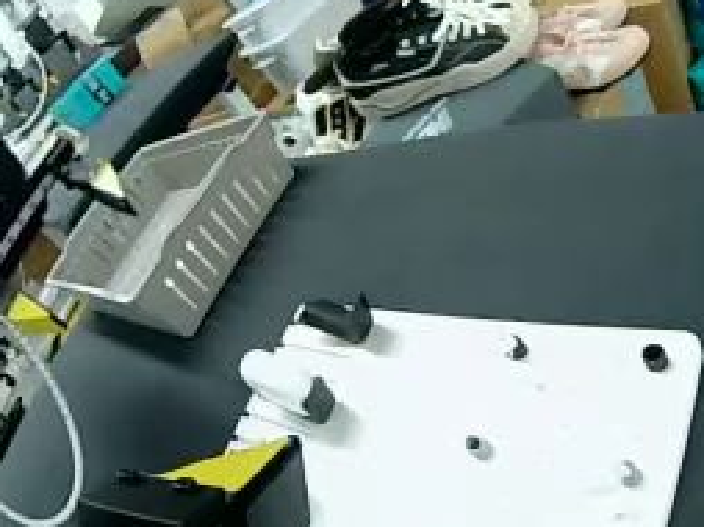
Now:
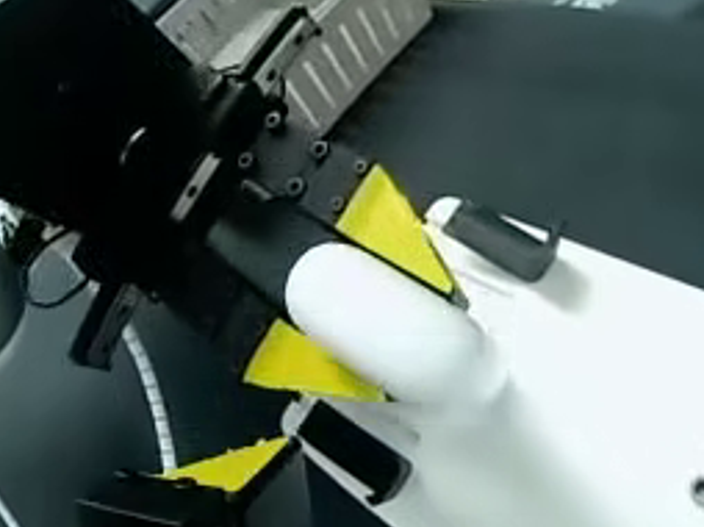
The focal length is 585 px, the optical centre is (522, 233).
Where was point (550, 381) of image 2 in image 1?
[379, 404]
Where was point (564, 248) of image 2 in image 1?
[377, 315]
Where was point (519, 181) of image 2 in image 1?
[356, 281]
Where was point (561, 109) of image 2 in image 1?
[382, 223]
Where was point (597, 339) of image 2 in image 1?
[407, 369]
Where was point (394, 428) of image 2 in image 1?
hidden
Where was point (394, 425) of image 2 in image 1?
hidden
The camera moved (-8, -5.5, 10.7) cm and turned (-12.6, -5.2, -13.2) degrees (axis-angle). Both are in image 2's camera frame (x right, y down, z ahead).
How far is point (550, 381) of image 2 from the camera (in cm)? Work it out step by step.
Same point in image 1: (379, 404)
Lens distortion: too large to triangulate
Depth ≈ 24.9 cm
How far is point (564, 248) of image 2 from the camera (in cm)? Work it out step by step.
Same point in image 1: (377, 315)
Lens distortion: small
With the camera's turn undone = (377, 315) rotated by (12.6, 5.2, 13.2) degrees = (432, 158)
Disparity in x = 432 - 564 = -132 px
Pixels from centre = 432 - 522 = -90 px
Depth = (focal length * move right - pixels from centre * move ahead) / disparity = (585 * (-8) - (-90) * 10.7) / (-132) = (-4680 - (-963)) / (-132) = -3717 / (-132) = 28.2 cm
